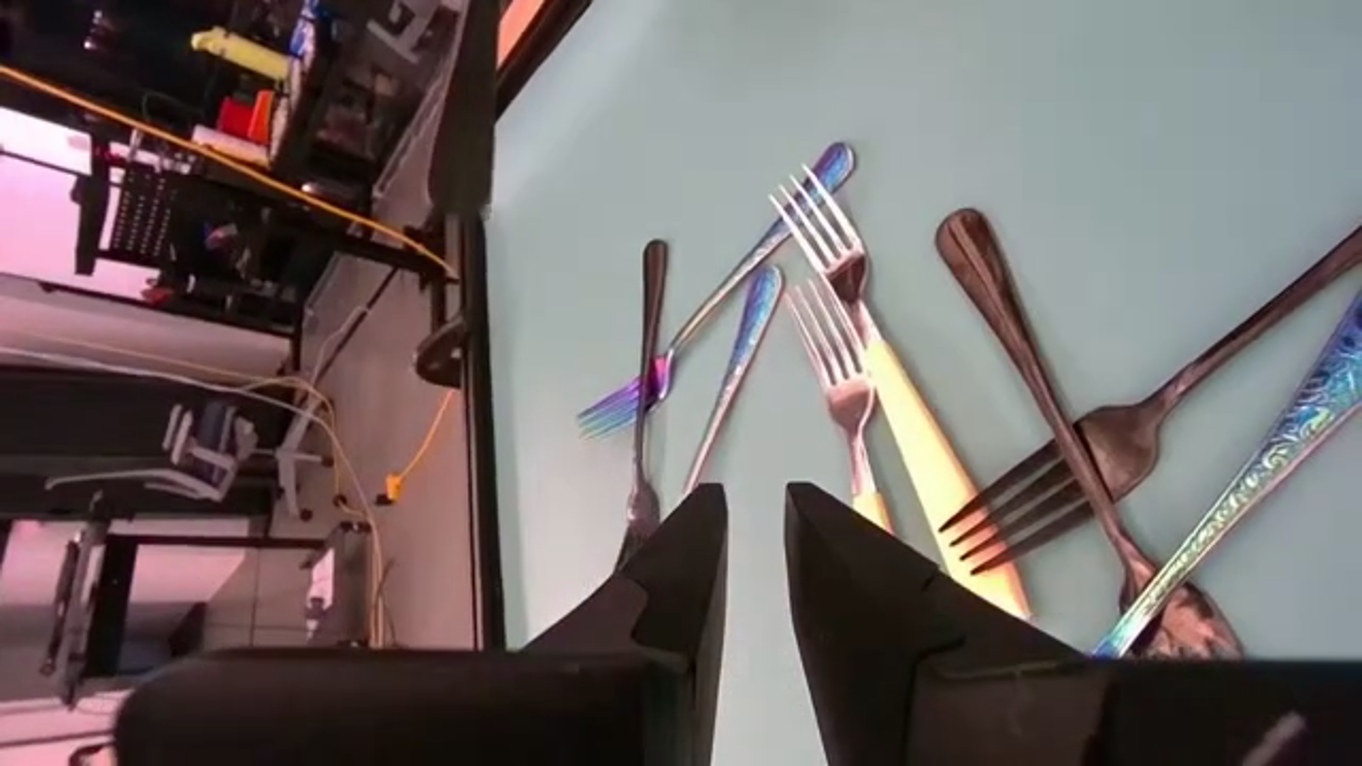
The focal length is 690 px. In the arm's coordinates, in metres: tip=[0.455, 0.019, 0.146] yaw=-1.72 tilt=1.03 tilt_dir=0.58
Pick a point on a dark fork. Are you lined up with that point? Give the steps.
Dark fork: at (1033, 503)
Spot straight below the gripper: (1096, 567)
Offset right in the image ≈ -0.012 m
Offset up in the image ≈ 0.020 m
Image right, in the arm's axes = (cos(yaw), sin(yaw)) = (cos(-1.72), sin(-1.72)) = (-0.149, -0.989)
Image up, in the arm's axes = (-sin(yaw), cos(yaw)) = (0.989, -0.149)
Move = offset right × image right + offset up × image up = -0.012 × (-0.149, -0.989) + 0.020 × (0.989, -0.149) = (0.022, 0.009) m
New position = tip + move = (0.455, 0.019) + (0.022, 0.009) = (0.477, 0.028) m
Length of the move = √(0.022² + 0.009²) = 0.024 m
Lined up (within 0.02 m)? 0.024 ≥ 0.02, so no
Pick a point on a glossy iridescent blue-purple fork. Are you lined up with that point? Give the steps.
Glossy iridescent blue-purple fork: at (611, 413)
Spot straight below the gripper: (1096, 567)
Offset right in the image ≈ -0.234 m
Offset up in the image ≈ 0.102 m
Image right, in the arm's axes = (cos(yaw), sin(yaw)) = (cos(-1.72), sin(-1.72)) = (-0.149, -0.989)
Image up, in the arm's axes = (-sin(yaw), cos(yaw)) = (0.989, -0.149)
Move = offset right × image right + offset up × image up = -0.234 × (-0.149, -0.989) + 0.102 × (0.989, -0.149) = (0.136, 0.216) m
New position = tip + move = (0.455, 0.019) + (0.136, 0.216) = (0.591, 0.235) m
Length of the move = √(0.136² + 0.216²) = 0.255 m
Lined up (within 0.02 m)? 0.255 ≥ 0.02, so no
